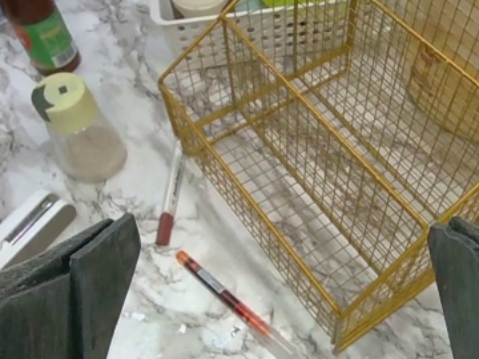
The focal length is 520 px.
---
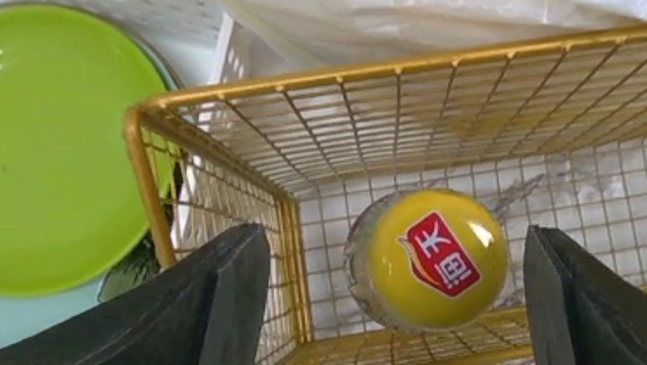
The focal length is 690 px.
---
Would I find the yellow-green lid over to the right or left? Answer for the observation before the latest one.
left

